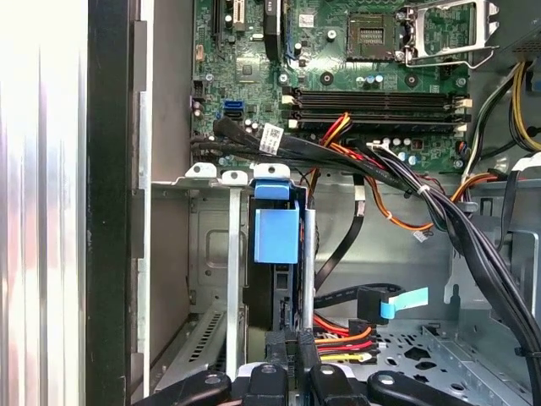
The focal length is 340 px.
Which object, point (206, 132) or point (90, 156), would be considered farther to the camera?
point (206, 132)

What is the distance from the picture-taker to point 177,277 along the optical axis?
27.4 cm

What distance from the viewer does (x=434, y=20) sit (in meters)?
0.291

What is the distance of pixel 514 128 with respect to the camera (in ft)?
0.898

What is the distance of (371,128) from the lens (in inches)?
11.29

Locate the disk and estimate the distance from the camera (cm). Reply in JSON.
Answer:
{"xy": [278, 236], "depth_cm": 16.2}

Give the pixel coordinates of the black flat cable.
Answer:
(372,299)

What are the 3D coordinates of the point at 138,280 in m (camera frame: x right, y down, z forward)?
(-0.060, 0.034, 0.155)

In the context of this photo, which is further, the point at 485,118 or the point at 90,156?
the point at 485,118

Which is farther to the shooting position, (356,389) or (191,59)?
(191,59)

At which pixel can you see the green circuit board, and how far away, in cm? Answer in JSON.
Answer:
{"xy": [355, 94], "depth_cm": 29.1}

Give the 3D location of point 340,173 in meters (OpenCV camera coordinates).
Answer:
(0.066, -0.030, 0.311)

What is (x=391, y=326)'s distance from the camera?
0.315 m

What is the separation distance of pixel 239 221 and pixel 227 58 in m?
0.194

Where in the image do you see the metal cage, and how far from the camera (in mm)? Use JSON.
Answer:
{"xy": [199, 255], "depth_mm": 317}

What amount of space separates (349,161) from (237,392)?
172mm

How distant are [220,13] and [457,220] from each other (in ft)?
0.843

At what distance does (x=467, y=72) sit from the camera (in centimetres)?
29.1

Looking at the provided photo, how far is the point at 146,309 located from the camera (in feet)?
0.510

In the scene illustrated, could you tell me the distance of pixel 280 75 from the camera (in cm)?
29.9

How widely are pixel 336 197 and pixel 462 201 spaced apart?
104 millimetres
